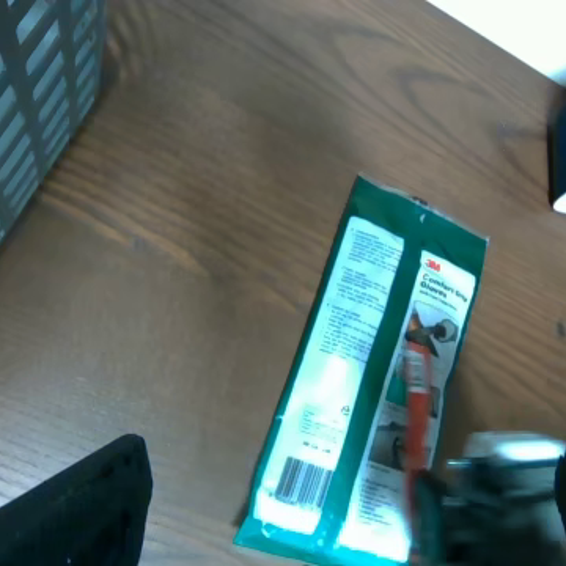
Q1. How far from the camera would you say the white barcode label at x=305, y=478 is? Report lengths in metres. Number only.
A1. 0.367

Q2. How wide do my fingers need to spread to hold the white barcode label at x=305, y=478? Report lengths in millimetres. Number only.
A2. 36

